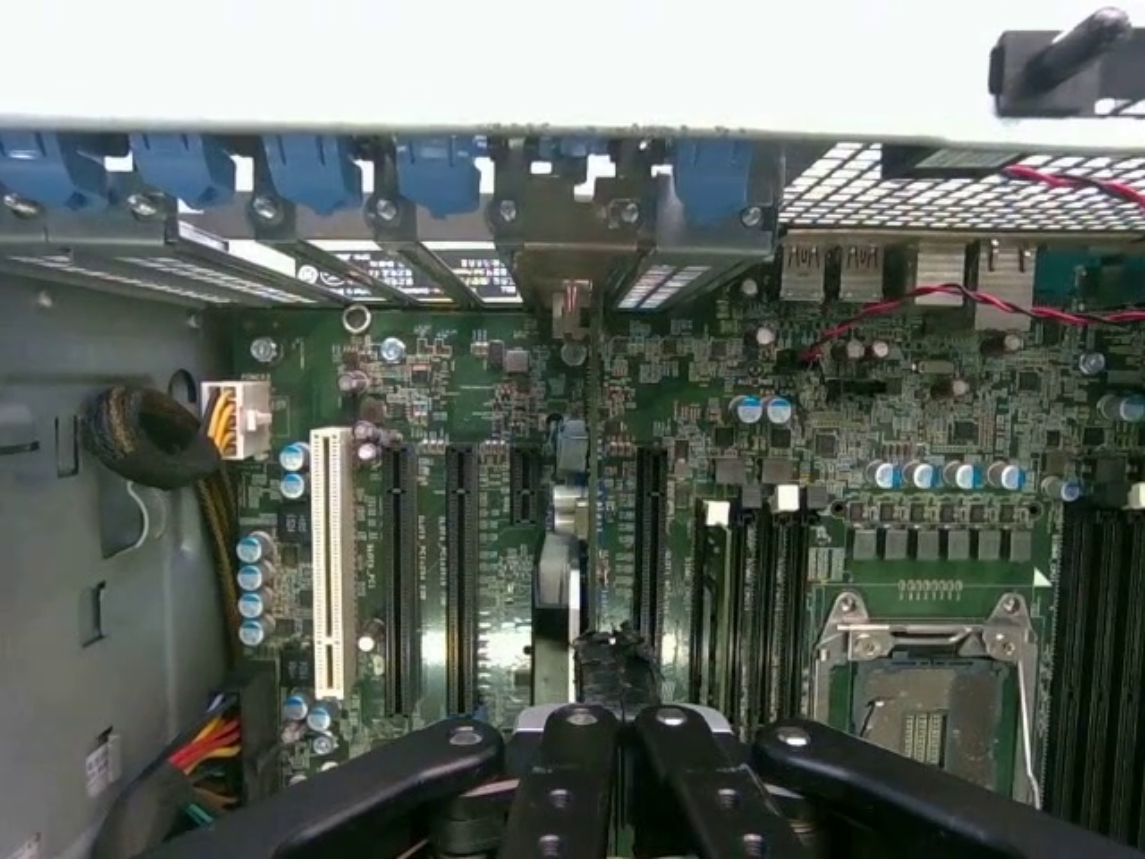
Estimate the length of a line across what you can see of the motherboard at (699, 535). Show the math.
True span ≈ 27.3 cm
Opposite edges: (242, 524), (1061, 545)
Span in the image = √((1061 - 242)² + (545 - 524)²) = 819 px
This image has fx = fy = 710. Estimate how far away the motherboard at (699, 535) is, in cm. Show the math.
Depth = focal length × true span / span in the image = 710 × 27.3 / 819 = 23.7 cm
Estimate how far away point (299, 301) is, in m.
0.211
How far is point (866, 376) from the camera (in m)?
0.229
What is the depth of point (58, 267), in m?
0.140
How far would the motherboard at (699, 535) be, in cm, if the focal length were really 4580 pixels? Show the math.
Depth = focal length × true span / span in the image = 4580 × 27.3 / 819 = 152.7 cm
